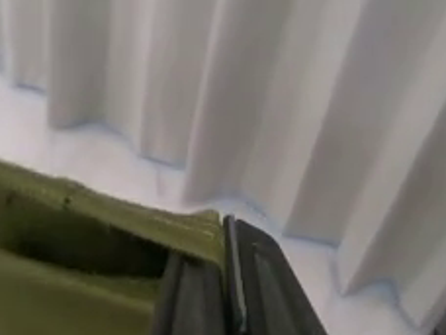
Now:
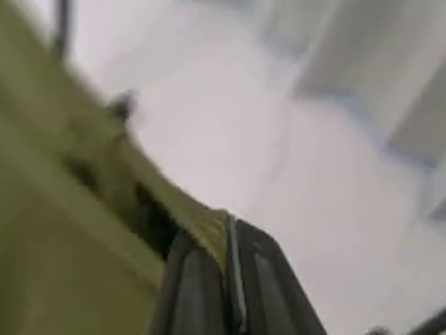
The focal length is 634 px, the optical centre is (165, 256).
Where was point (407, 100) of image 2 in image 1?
[292, 189]
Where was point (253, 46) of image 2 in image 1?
[134, 168]
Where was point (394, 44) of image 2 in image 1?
[265, 140]
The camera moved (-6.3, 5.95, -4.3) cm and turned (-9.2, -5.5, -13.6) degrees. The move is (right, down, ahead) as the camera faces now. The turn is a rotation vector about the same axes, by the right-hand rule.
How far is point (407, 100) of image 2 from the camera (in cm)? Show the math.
Same point in image 1: (292, 189)
Lens distortion: small
Without the rotation = (292, 189) rotated by (9.2, 5.5, 13.6) degrees = (386, 123)
Disparity in y = 123 - 100 = 23 px
Pixels from centre = 123 - 256 = -133 px
Depth = (focal length * move down - pixels from centre * move ahead) / disparity = (634 * 5.95 - (-133) * (-4.3)) / 23 = (3772.3 - 571.9) / 23 = 3200.4 / 23 = 139.1 cm
